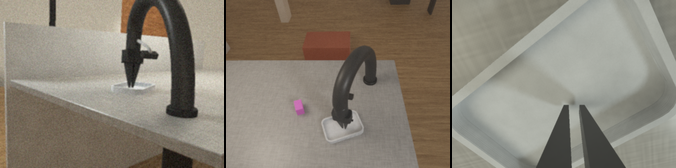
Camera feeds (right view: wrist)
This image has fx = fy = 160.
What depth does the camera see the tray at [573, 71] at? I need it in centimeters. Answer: 15.3 centimeters
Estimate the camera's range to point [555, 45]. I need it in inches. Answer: 5.6 inches
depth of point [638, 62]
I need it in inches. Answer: 6.0 inches
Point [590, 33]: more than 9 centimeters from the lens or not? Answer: Yes
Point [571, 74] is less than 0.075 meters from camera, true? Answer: No
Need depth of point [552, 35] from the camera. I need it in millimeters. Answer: 138 millimeters
